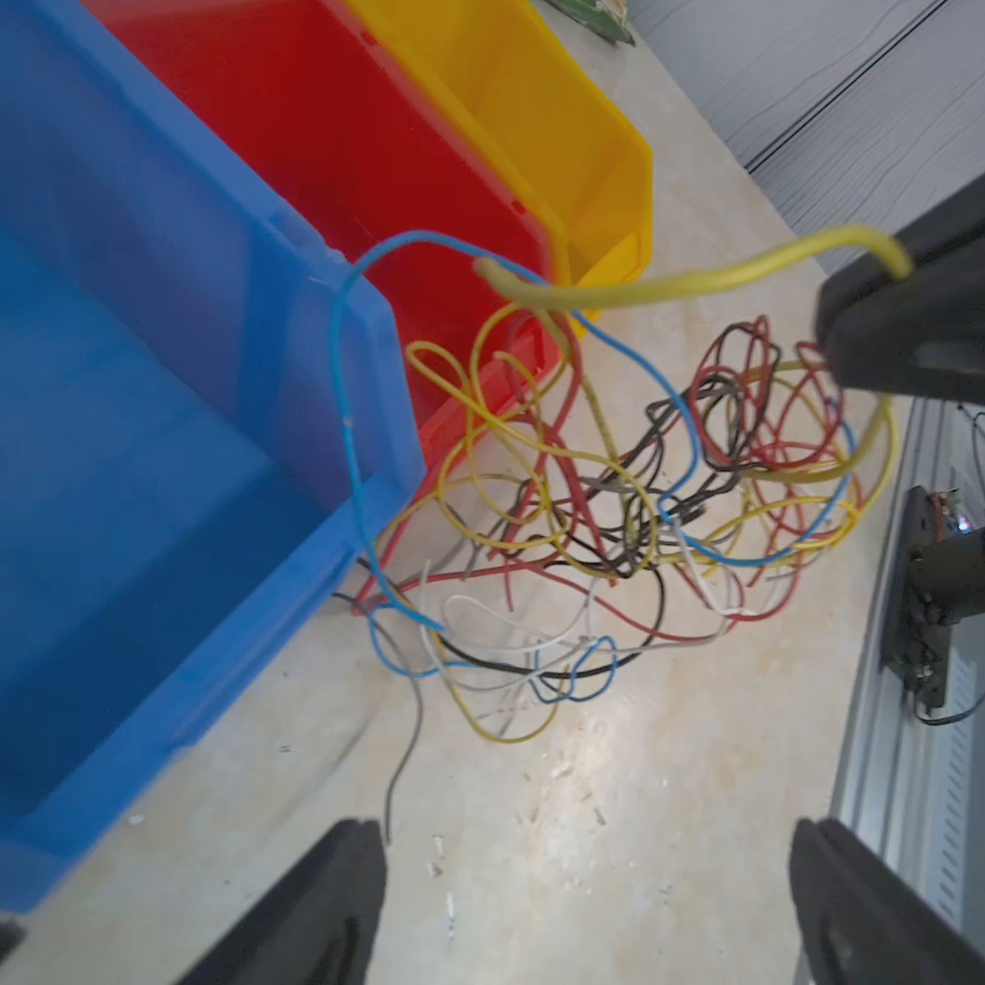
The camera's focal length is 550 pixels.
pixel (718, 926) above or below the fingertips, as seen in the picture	below
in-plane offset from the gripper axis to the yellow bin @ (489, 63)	4.6 centimetres left, 16.3 centimetres up
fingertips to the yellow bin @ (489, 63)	36.3 centimetres
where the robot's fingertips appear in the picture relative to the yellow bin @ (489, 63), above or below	below
